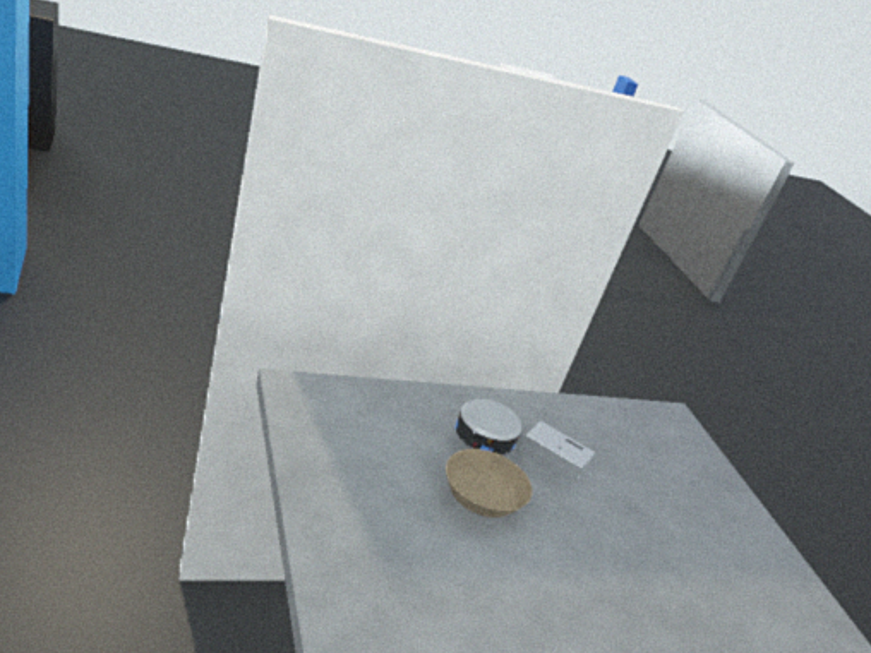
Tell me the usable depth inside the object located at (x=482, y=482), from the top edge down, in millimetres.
18 millimeters
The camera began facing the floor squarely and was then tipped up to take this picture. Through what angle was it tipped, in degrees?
61 degrees
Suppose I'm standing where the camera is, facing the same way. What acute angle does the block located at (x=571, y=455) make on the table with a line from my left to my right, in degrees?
31 degrees
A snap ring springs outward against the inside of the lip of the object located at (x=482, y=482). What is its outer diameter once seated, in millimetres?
108 millimeters
